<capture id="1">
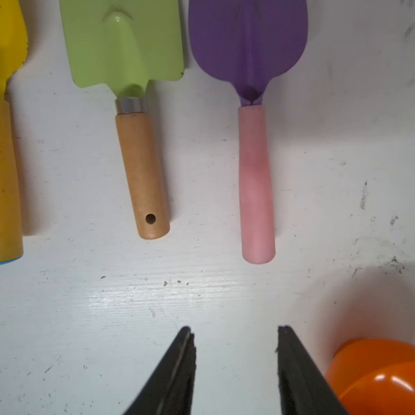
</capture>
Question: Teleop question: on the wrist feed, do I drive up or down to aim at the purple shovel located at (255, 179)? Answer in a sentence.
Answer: Head up to aim at the purple shovel located at (255, 179).

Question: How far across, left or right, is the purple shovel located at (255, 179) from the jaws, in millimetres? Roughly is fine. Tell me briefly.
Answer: 14 millimeters to the right.

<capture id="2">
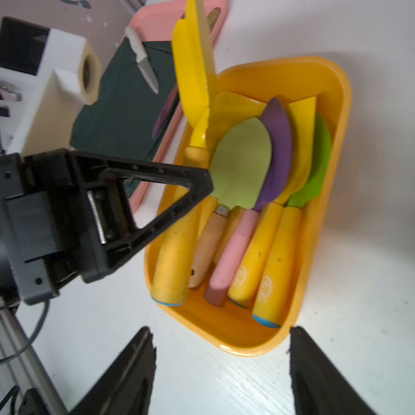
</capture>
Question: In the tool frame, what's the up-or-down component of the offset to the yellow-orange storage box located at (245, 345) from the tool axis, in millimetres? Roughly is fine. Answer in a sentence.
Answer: That's 78 millimeters down, gripper frame.

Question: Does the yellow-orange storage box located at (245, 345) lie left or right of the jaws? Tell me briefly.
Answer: From what I can see, right.

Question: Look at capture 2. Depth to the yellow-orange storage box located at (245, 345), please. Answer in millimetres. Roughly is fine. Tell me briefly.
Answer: Approximately 176 millimeters.

